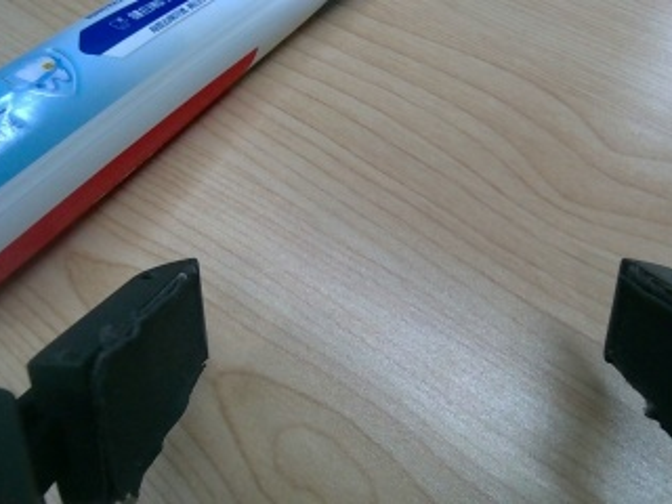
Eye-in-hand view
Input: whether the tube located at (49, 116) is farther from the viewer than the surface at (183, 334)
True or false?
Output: true
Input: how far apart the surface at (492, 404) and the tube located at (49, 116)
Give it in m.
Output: ~0.125 metres
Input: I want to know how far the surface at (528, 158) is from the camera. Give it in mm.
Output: ~133 millimetres
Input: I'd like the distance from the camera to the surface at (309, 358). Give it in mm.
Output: ~110 millimetres
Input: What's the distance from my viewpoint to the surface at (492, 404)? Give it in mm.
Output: ~101 millimetres
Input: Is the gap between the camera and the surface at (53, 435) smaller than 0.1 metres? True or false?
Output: true
